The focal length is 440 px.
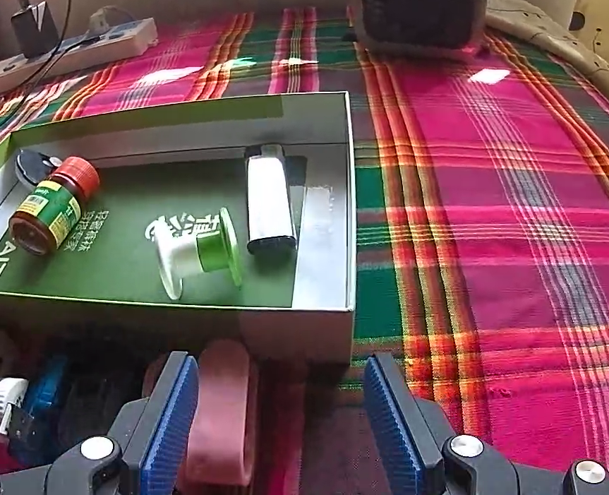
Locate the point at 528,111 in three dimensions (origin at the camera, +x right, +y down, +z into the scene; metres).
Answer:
(0.171, -0.102, 0.286)

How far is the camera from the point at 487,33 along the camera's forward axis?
41.3 centimetres

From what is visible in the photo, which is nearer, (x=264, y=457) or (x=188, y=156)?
(x=264, y=457)

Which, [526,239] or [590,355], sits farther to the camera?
[526,239]

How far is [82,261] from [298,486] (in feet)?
0.51

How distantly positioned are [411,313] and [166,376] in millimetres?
106

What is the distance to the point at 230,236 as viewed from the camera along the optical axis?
17.2 centimetres

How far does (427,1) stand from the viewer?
1.010 ft

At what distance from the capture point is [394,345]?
16.3 cm

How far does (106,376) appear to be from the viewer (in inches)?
5.43

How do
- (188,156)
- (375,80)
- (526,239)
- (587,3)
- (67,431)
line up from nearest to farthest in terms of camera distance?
1. (67,431)
2. (526,239)
3. (188,156)
4. (375,80)
5. (587,3)

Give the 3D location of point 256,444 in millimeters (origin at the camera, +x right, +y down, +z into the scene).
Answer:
(-16, 69, 140)

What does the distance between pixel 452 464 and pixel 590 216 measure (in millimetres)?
195

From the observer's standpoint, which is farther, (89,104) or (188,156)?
(89,104)

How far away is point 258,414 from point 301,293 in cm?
5.6

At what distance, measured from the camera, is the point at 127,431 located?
0.08m

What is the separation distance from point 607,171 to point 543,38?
0.767 feet

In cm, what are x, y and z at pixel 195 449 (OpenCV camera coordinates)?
(-3.3, 6.2, 12.0)

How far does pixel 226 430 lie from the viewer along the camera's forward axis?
123 millimetres

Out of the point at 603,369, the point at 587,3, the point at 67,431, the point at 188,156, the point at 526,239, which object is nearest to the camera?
the point at 67,431

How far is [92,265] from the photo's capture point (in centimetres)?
20.3

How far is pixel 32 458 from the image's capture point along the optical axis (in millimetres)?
117

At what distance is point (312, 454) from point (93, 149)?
238 millimetres
